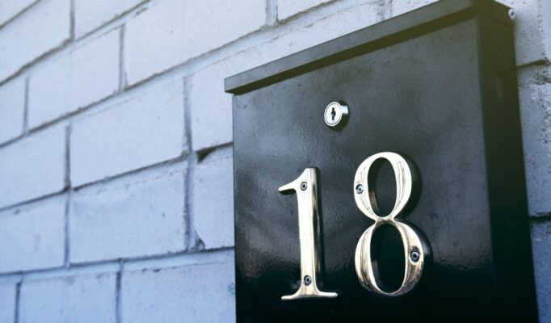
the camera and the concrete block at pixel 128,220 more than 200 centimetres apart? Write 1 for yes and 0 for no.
0
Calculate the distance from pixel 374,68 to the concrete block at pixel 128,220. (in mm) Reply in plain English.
Pixel 374,68 and the concrete block at pixel 128,220 sit about 407 millimetres from each other.
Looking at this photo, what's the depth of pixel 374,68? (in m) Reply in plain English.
The z-distance from the camera to pixel 374,68 is 0.799 metres.
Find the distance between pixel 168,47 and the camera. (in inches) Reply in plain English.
Seen from the camera, pixel 168,47 lies at a depth of 43.0 inches.
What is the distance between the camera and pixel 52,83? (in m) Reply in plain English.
Seen from the camera, pixel 52,83 lies at a depth of 1.296 metres.
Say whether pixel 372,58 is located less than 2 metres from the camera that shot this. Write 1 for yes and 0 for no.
1
